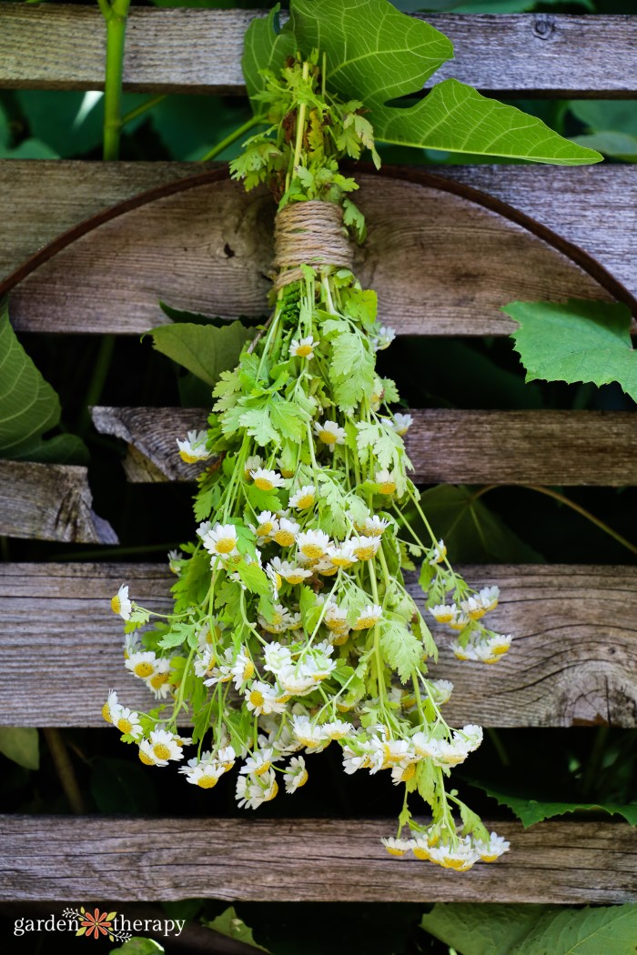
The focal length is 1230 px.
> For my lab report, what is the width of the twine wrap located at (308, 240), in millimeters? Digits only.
41
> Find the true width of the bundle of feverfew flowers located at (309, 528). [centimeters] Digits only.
17.9
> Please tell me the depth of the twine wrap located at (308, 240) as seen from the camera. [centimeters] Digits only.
61.7
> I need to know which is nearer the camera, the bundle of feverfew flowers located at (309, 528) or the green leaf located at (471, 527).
bundle of feverfew flowers
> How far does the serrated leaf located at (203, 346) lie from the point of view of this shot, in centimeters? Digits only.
65.2
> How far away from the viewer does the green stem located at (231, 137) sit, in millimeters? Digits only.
683
